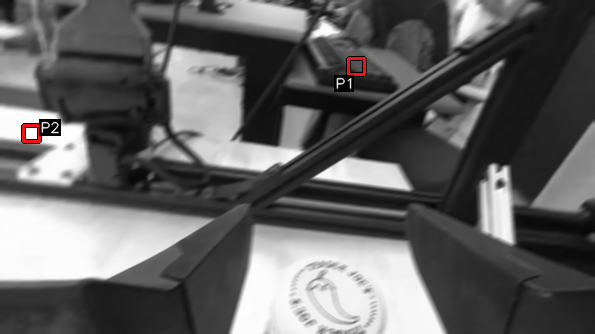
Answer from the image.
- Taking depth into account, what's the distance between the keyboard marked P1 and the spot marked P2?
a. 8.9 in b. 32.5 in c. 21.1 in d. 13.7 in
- c
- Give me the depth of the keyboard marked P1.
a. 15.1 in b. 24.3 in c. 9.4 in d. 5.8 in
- b
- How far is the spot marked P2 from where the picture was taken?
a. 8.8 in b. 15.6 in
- b
